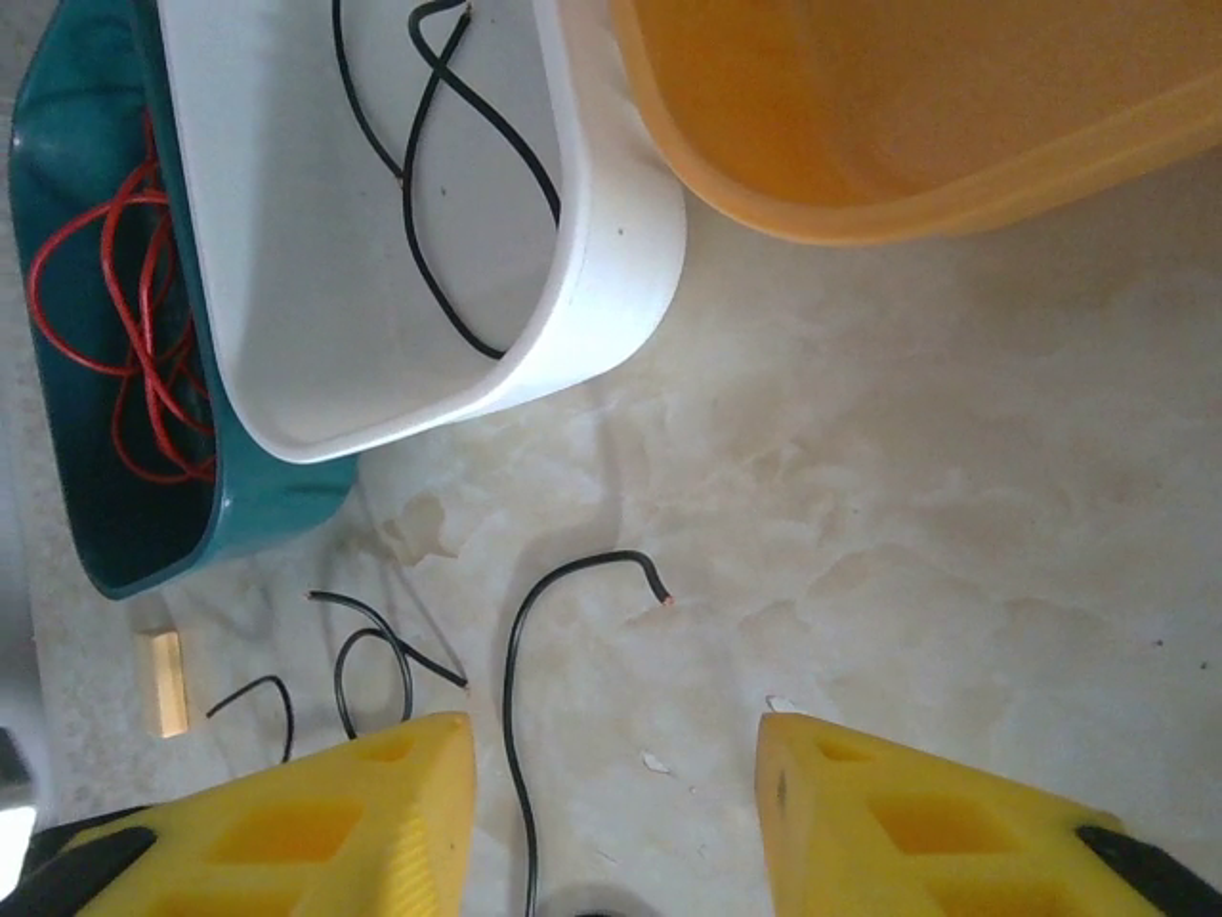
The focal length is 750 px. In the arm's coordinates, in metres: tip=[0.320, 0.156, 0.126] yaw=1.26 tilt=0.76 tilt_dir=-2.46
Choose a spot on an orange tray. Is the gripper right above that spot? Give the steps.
Orange tray: at (833, 123)
Going straight down, the gripper lands at: (908, 586)
Gap right in the picture ≈ -0.017 m
Gap up in the picture ≈ 0.111 m
Picture right, in the arm's axes = (cos(yaw), sin(yaw)) = (cos(1.26), sin(1.26)) = (0.306, 0.952)
Picture up, in the arm's axes = (-sin(yaw), cos(yaw)) = (-0.952, 0.306)
Move = gap right × picture right + gap up × picture up = -0.017 × (0.306, 0.952) + 0.111 × (-0.952, 0.306) = (-0.111, 0.018) m
Goal = tip + move = (0.320, 0.156) + (-0.111, 0.018) = (0.209, 0.174) m
Length of the move = √((-0.111)² + 0.018²) = 0.112 m
Lined up (within 0.02 m)? 0.112 ≥ 0.02, so no
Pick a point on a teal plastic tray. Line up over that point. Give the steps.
Teal plastic tray: at (142, 533)
Going straight down, the gripper lands at: (908, 586)
Gap right in the picture ≈ -0.345 m
Gap up in the picture ≈ -0.013 m (as if seen from straight overhead; perspective puts the point's pixel above the landing spot)
Picture right, in the arm's axes = (cos(yaw), sin(yaw)) = (cos(1.26), sin(1.26)) = (0.306, 0.952)
Picture up, in the arm's axes = (-sin(yaw), cos(yaw)) = (-0.952, 0.306)
Move = gap right × picture right + gap up × picture up = -0.345 × (0.306, 0.952) + (-0.013) × (-0.952, 0.306) = (-0.093, -0.332) m
Goal = tip + move = (0.320, 0.156) + (-0.093, -0.332) = (0.227, -0.176) m
Length of the move = √((-0.093)² + (-0.332)²) = 0.345 m
Lined up before the move (within 0.02 m)? 0.345 ≥ 0.02, so no
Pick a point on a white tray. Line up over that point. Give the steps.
White tray: at (340, 358)
Going straight down, the gripper lands at: (908, 586)
Gap right in the picture ≈ -0.193 m
Gap up in the picture ≈ 0.064 m
Picture right, in the arm's axes = (cos(yaw), sin(yaw)) = (cos(1.26), sin(1.26)) = (0.306, 0.952)
Picture up, in the arm's axes = (-sin(yaw), cos(yaw)) = (-0.952, 0.306)
Move = gap right × picture right + gap up × picture up = -0.193 × (0.306, 0.952) + 0.064 × (-0.952, 0.306) = (-0.120, -0.164) m
Goal = tip + move = (0.320, 0.156) + (-0.120, -0.164) = (0.200, -0.008) m
Length of the move = √((-0.120)² + (-0.164)²) = 0.203 m
Lined up before the move (within 0.02 m)? 0.203 ≥ 0.02, so no
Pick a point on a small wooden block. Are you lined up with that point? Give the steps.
Small wooden block: at (159, 650)
Going straight down, the gripper lands at: (908, 586)
Gap right in the picture ≈ -0.414 m
Gap up in the picture ≈ -0.091 m
Picture right, in the arm's axes = (cos(yaw), sin(yaw)) = (cos(1.26), sin(1.26)) = (0.306, 0.952)
Picture up, in the arm's axes = (-sin(yaw), cos(yaw)) = (-0.952, 0.306)
Move = gap right × picture right + gap up × picture up = -0.414 × (0.306, 0.952) + (-0.091) × (-0.952, 0.306) = (-0.040, -0.422) m
Goal = tip + move = (0.320, 0.156) + (-0.040, -0.422) = (0.280, -0.266) m
Length of the move = √((-0.040)² + (-0.422)²) = 0.424 m
Lined up (within 0.02 m)? 0.424 ≥ 0.02, so no
